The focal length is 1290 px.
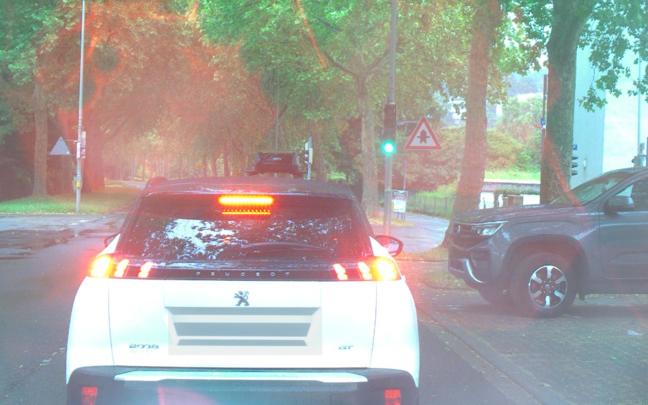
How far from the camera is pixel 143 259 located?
603cm

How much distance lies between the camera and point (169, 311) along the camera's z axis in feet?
19.5

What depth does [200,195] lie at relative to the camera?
6.03 metres

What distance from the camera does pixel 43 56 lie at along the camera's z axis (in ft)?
177

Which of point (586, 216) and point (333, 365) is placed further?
point (586, 216)

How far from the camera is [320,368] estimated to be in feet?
19.7

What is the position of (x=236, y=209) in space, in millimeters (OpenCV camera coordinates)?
(-431, 37, 6373)

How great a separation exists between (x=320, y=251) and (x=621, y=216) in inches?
382

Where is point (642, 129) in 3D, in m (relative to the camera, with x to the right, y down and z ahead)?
(13.06, -2.96, 52.87)

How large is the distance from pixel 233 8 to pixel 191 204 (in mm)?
40325

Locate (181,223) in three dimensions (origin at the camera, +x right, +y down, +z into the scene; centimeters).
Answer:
(-66, 10, 600)

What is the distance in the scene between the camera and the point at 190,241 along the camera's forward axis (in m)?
6.10

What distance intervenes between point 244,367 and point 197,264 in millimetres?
518

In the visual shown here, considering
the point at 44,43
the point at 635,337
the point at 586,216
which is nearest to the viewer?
the point at 635,337

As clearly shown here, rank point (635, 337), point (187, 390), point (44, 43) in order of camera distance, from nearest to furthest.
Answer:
point (187, 390) → point (635, 337) → point (44, 43)

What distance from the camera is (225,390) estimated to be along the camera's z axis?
590 centimetres

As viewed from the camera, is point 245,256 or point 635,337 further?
point 635,337

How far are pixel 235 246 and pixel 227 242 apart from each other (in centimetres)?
4

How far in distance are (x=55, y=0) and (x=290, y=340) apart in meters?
57.2

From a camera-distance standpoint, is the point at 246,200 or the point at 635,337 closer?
the point at 246,200

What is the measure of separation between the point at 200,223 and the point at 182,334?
52 centimetres

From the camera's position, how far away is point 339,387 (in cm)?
604

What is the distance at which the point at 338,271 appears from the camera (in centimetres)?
600
